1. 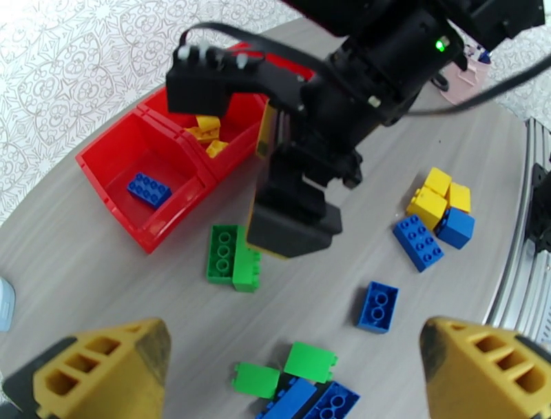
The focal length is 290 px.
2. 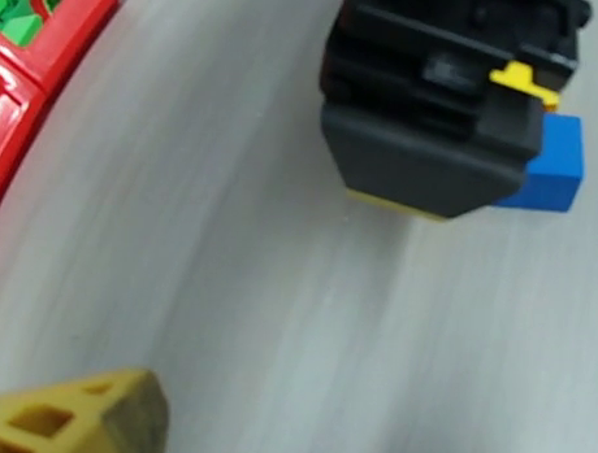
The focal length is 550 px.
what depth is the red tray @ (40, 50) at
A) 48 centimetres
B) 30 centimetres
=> B)
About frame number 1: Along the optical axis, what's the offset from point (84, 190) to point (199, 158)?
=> -5 centimetres
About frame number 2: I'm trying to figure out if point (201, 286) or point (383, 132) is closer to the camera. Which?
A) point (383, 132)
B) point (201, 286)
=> A)
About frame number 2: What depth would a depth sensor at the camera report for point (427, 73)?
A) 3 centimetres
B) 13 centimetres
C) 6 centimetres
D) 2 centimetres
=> B)
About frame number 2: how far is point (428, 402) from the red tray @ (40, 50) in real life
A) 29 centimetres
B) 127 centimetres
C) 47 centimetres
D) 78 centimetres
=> A)
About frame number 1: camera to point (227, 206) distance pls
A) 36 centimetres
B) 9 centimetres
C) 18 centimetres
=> A)
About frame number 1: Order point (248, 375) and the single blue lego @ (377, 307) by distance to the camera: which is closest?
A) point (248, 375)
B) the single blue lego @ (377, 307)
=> A)
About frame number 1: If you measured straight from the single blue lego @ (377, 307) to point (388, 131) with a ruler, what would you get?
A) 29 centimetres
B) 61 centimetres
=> A)
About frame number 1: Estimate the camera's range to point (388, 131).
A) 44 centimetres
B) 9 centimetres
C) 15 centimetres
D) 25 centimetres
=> A)
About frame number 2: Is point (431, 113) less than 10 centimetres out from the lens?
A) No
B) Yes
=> A)
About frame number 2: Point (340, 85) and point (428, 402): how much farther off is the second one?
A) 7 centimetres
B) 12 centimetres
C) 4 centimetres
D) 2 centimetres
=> A)
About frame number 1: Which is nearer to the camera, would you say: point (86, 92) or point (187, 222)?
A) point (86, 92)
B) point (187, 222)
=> B)
